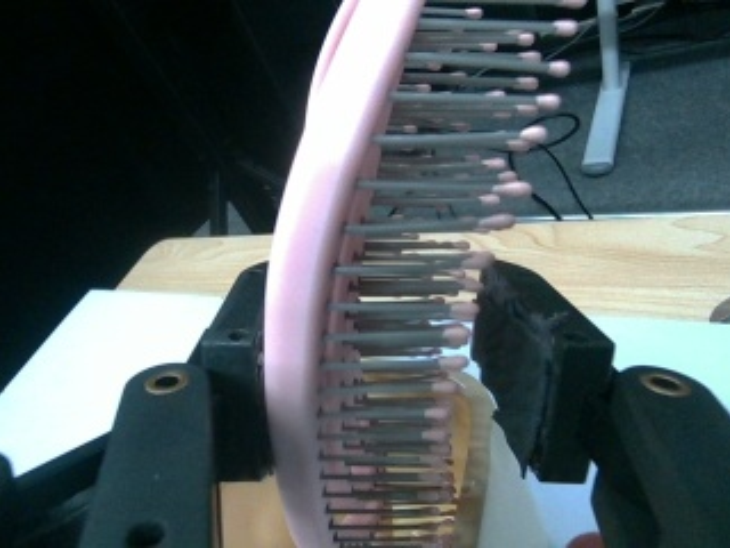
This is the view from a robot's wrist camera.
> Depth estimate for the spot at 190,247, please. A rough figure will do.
53 centimeters
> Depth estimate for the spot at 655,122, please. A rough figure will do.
131 centimeters
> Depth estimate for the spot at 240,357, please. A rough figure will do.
7 centimeters
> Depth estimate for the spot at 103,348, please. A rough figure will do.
42 centimeters
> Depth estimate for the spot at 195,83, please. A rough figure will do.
127 centimeters
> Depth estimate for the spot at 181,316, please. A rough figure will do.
41 centimeters
